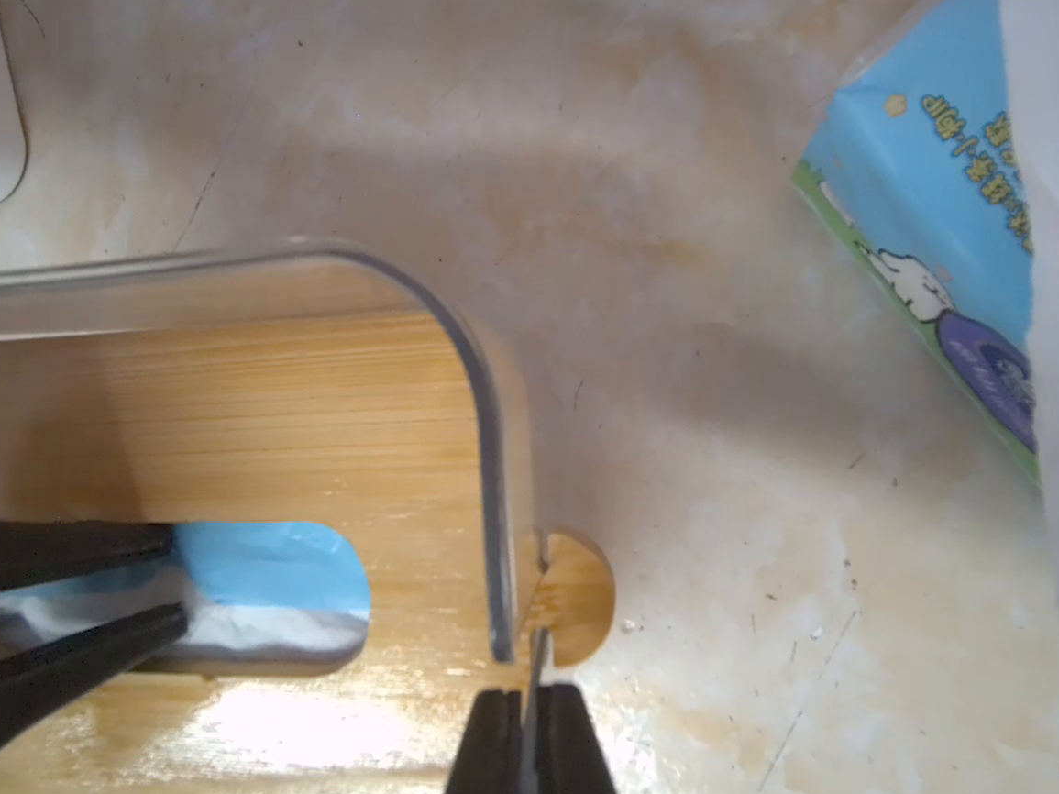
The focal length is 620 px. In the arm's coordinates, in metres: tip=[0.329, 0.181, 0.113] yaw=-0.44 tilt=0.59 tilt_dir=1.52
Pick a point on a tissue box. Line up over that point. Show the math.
Tissue box: at (909, 174)
Spot straight below the gripper: (574, 640)
Gap right in the picture ≈ 0.070 m
Gap up in the picture ≈ 0.094 m
Picture right, in the arm's axes = (cos(yaw), sin(yaw)) = (cos(-0.44), sin(-0.44)) = (0.905, -0.426)
Picture up, in the arm's axes = (-sin(yaw), cos(yaw)) = (0.426, 0.905)
Move = gap right × picture right + gap up × picture up = 0.070 × (0.905, -0.426) + 0.094 × (0.426, 0.905) = (0.103, 0.055) m
Target = tip + move = (0.329, 0.181) + (0.103, 0.055) = (0.432, 0.236) m
Distance to move = √(0.103² + 0.055²) = 0.117 m
Lined up before moving (within 0.02 m)? 0.117 ≥ 0.02, so no
